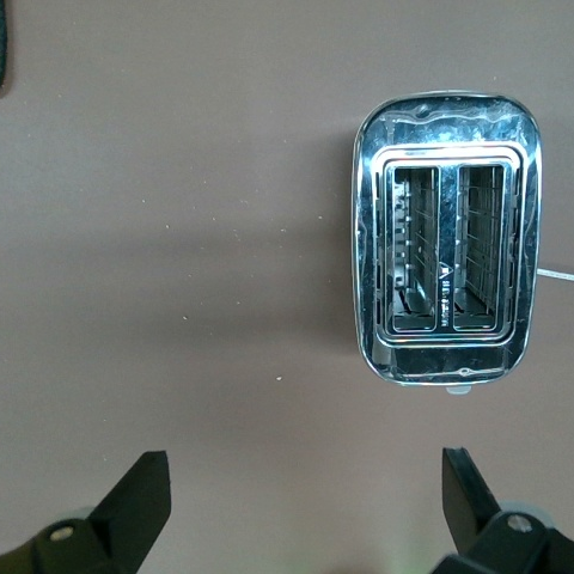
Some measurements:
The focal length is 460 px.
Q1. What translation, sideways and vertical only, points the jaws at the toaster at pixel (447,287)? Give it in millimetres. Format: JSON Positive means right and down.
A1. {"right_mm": 109, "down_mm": -33}

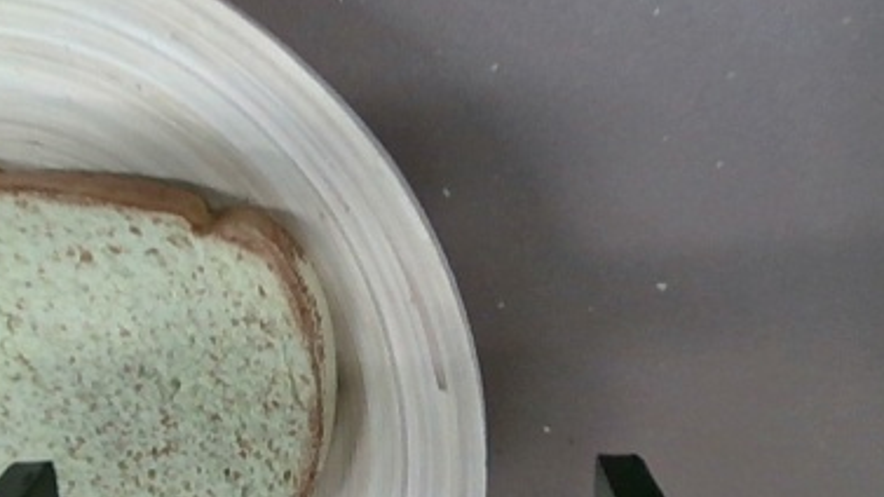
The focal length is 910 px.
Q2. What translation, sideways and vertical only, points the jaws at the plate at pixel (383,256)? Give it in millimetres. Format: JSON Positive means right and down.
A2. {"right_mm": 10, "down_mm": -22}

